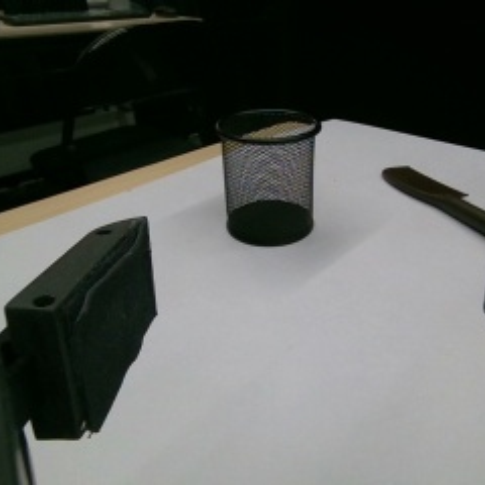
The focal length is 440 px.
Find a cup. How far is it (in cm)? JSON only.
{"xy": [253, 213], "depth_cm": 37.8}
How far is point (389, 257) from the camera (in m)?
0.378
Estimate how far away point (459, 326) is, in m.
0.303
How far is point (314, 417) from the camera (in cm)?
24.1
